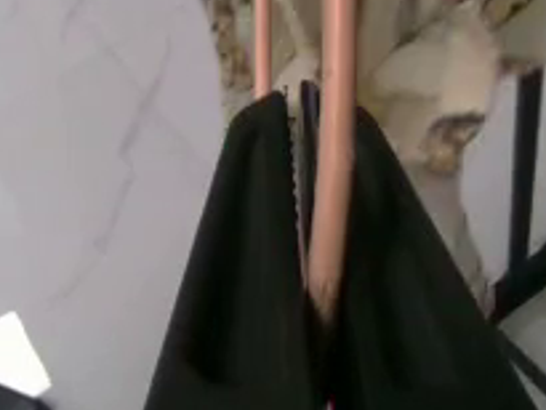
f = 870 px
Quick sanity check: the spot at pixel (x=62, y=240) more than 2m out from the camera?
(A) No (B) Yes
A
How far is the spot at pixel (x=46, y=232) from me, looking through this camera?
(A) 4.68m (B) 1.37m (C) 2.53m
B
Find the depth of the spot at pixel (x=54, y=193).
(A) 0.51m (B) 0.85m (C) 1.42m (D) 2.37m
C
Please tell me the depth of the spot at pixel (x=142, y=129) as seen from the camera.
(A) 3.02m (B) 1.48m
B
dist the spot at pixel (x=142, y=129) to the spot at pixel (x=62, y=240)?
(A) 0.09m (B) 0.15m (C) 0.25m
C
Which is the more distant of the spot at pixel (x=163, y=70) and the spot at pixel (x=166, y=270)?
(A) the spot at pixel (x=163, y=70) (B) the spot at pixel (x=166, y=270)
A
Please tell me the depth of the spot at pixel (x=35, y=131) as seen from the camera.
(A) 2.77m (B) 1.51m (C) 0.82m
B
